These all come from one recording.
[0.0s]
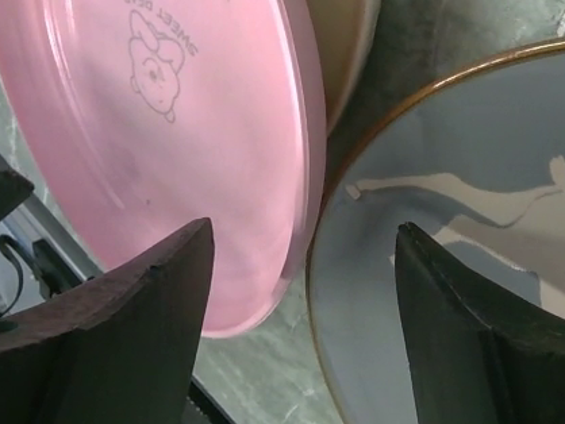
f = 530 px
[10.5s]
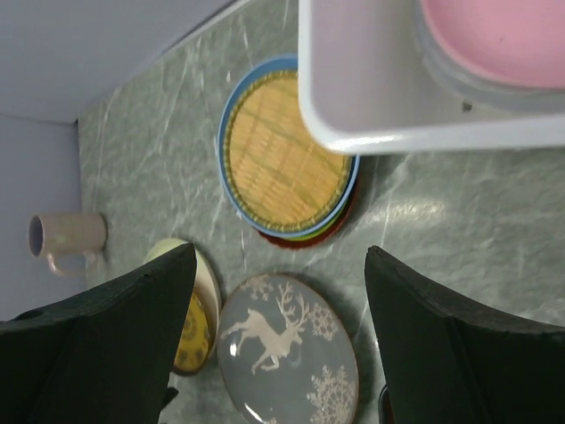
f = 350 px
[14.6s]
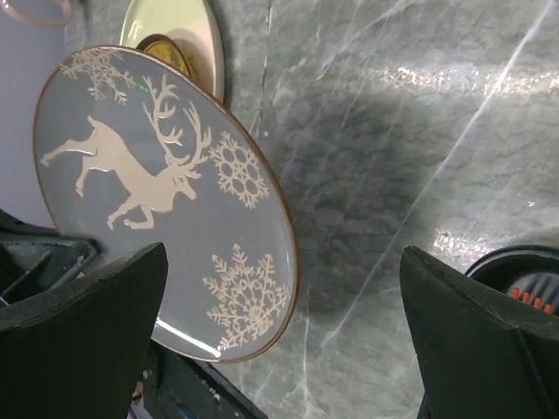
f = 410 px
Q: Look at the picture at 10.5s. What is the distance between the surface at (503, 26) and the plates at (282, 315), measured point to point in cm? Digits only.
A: 36.0
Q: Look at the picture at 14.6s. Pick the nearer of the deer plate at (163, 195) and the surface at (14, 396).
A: surface at (14, 396)
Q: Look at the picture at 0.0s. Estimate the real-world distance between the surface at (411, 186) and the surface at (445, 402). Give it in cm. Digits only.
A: 7.7
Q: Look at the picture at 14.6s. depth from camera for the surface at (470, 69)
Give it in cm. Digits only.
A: 21.1
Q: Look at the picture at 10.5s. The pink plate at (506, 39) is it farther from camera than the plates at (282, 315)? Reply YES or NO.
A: NO
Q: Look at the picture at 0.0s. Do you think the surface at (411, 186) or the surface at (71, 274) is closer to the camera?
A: surface at (411, 186)
